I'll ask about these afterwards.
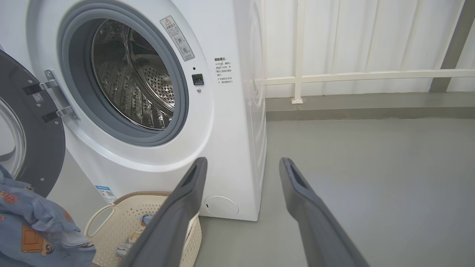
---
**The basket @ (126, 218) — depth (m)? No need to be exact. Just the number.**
0.55

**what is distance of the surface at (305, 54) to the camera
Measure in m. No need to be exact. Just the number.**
1.07

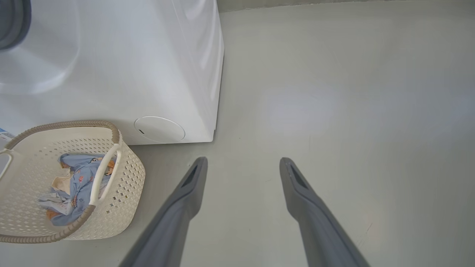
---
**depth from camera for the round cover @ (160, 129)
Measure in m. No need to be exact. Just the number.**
0.39

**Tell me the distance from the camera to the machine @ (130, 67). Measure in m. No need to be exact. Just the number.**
0.26

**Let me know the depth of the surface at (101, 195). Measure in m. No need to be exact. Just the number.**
0.29

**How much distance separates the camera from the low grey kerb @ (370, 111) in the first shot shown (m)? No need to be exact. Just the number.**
0.99

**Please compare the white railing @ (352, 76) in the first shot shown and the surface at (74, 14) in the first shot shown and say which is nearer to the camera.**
surface at (74, 14) in the first shot shown

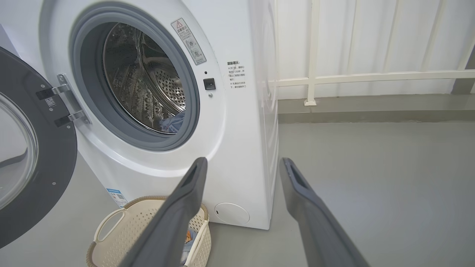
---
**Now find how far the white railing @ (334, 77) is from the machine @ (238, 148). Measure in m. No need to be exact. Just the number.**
0.92

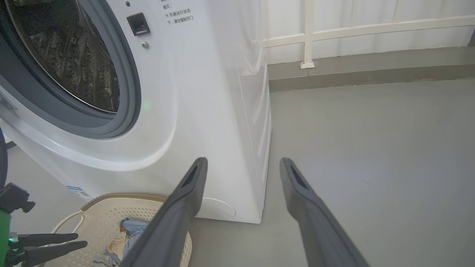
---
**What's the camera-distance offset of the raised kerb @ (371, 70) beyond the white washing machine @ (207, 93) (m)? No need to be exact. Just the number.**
0.60

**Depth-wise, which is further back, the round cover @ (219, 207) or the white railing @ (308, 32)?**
white railing

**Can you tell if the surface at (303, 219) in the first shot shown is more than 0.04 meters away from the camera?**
Yes.

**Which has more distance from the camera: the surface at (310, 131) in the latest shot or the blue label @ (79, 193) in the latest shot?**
surface at (310, 131) in the latest shot

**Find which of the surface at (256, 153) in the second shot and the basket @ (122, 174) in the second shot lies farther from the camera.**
surface at (256, 153) in the second shot

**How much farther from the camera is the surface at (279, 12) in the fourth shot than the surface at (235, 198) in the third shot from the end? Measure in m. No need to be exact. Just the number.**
0.49

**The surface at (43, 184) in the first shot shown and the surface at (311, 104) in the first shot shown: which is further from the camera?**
surface at (311, 104) in the first shot shown

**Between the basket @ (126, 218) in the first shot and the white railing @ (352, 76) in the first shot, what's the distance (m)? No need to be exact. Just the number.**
1.26

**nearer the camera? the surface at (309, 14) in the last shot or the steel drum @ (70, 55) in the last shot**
steel drum @ (70, 55) in the last shot

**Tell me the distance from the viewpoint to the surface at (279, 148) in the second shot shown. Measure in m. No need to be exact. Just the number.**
0.43

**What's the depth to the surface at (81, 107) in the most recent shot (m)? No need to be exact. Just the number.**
0.39

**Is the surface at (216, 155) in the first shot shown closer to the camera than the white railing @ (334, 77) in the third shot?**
Yes.

